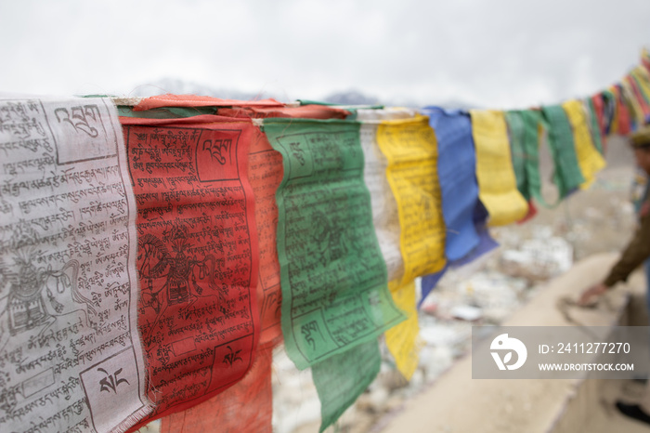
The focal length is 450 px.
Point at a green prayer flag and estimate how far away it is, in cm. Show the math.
Pixel: (327, 242)
Edges: (314, 120), (342, 369)
Size in the image = √((342 − 314)² + (369 − 120)²) = 251 px
Physical size ≈ 25.4 cm
Depth = focal length × physical size ÷ size in the image = 450 × 25.4 ÷ 251 = 45.5 cm
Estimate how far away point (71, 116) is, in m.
0.293
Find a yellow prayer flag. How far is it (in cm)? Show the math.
Pixel: (414, 193)
Edges: (405, 119), (427, 273)
Size in the image = √((427 − 405)² + (273 − 119)²) = 156 px
Physical size ≈ 19.9 cm
Depth = focal length × physical size ÷ size in the image = 450 × 19.9 ÷ 156 = 57.4 cm
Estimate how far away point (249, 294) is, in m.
0.384
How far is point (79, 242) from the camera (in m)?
0.294
